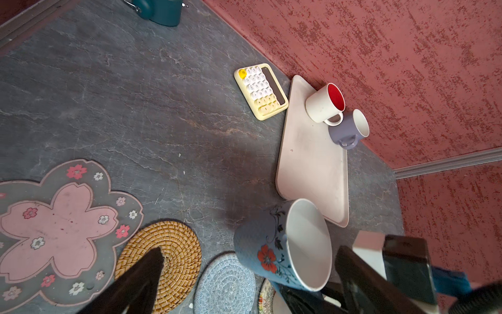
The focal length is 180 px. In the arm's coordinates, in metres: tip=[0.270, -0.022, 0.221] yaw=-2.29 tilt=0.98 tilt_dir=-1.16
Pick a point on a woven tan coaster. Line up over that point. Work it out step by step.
Woven tan coaster: pixel (170, 236)
Where the gripper would land: (170, 242)
Offset right in the image: about -0.001 m
Offset up in the image: about 0.007 m
Image right, in the arm's axes = (cos(yaw), sin(yaw)) = (cos(-2.29), sin(-2.29)) = (-0.659, -0.752)
Image up, in the arm's axes = (-sin(yaw), cos(yaw)) = (0.752, -0.659)
Move = offset right * image right + offset up * image up = -0.001 * (-0.659, -0.752) + 0.007 * (0.752, -0.659) = (0.006, -0.004) m
Target = tip + move = (0.270, -0.022) + (0.006, -0.004) = (0.276, -0.026) m
Length of the move = sqrt(0.006^2 + (-0.004)^2) = 0.007 m
Lined up to begin with (within 0.02 m)? 0.007 < 0.02, so yes
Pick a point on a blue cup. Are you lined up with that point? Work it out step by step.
Blue cup: pixel (281, 241)
Where the gripper would land: (170, 242)
Offset right in the image: about 0.069 m
Offset up in the image: about 0.005 m
Image right, in the arm's axes = (cos(yaw), sin(yaw)) = (cos(-2.29), sin(-2.29)) = (-0.659, -0.752)
Image up, in the arm's axes = (-sin(yaw), cos(yaw)) = (0.752, -0.659)
Move = offset right * image right + offset up * image up = 0.069 * (-0.659, -0.752) + 0.005 * (0.752, -0.659) = (-0.042, -0.055) m
Target = tip + move = (0.270, -0.022) + (-0.042, -0.055) = (0.228, -0.077) m
Length of the move = sqrt((-0.042)^2 + (-0.055)^2) = 0.069 m
Lined up (within 0.02 m)? 0.069 >= 0.02, so no
